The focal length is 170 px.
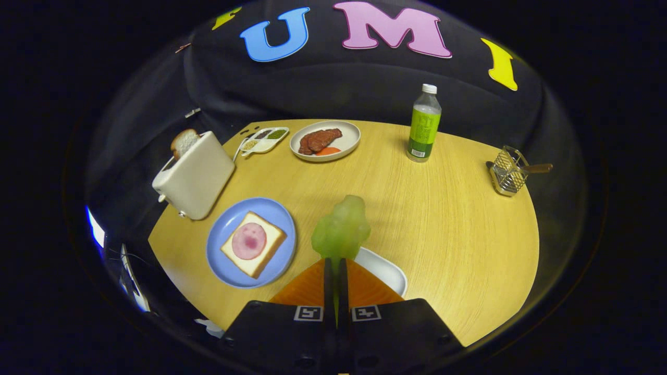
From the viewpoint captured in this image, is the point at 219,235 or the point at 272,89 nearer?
the point at 219,235

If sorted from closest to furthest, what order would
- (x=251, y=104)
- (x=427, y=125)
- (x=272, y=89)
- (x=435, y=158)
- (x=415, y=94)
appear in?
(x=427, y=125), (x=435, y=158), (x=415, y=94), (x=272, y=89), (x=251, y=104)

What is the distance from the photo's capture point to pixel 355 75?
0.438 metres

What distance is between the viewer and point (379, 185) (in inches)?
13.72

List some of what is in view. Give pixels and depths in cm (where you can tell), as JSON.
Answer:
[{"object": "bottle", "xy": [423, 124], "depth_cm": 29.5}, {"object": "white tray", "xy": [386, 269], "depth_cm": 22.5}, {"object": "leafy greens", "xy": [341, 229]}, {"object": "wire basket", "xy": [508, 171]}, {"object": "blue plate", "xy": [224, 234], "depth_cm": 29.8}, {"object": "pale plate", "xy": [351, 138], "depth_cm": 47.0}]

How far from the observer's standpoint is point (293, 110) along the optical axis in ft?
2.104

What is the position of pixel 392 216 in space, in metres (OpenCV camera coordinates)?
(0.098, 0.045, 0.295)

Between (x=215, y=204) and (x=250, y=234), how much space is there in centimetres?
22.1

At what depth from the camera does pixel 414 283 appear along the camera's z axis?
208 mm

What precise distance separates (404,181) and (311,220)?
0.213 meters

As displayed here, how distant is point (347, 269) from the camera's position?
121 mm

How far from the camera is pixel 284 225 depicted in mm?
300

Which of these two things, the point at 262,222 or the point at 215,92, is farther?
the point at 215,92

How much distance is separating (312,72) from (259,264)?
67.7 cm

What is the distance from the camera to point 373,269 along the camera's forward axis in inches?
9.00

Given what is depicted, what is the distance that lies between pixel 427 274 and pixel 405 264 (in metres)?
0.043

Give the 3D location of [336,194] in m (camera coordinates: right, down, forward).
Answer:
(-0.002, 0.000, 0.348)

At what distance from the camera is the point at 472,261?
0.203 metres
